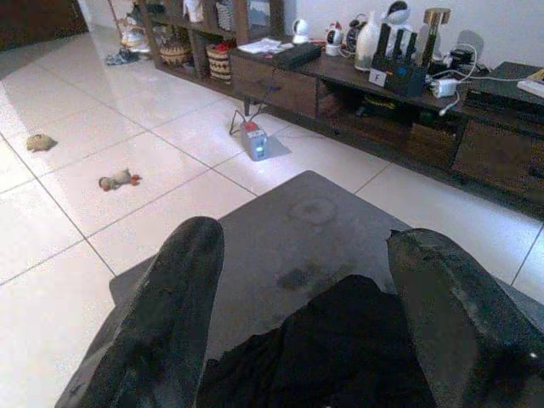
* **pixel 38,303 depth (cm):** 100.0
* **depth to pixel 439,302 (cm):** 7.4
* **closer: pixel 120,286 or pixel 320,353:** pixel 320,353
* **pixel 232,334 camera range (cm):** 51.7
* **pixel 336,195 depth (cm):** 74.6
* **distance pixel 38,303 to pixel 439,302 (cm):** 121.0
